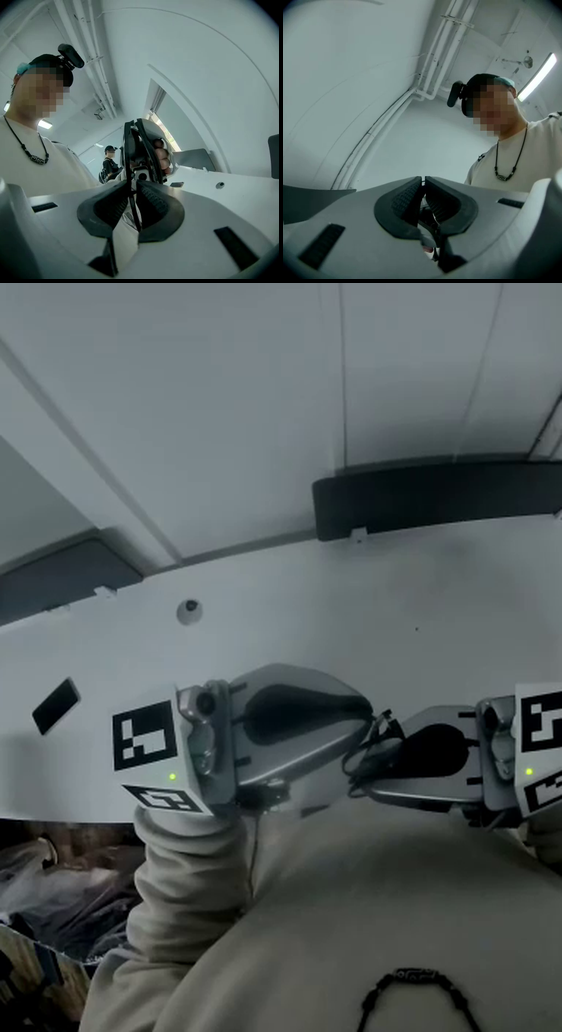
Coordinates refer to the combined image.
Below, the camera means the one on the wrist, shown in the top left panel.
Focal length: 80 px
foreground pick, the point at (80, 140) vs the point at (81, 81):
point at (81, 81)
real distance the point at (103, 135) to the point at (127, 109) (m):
1.17
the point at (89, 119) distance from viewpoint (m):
2.47
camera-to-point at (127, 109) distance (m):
2.08
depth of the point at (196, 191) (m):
0.52
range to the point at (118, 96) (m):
2.10
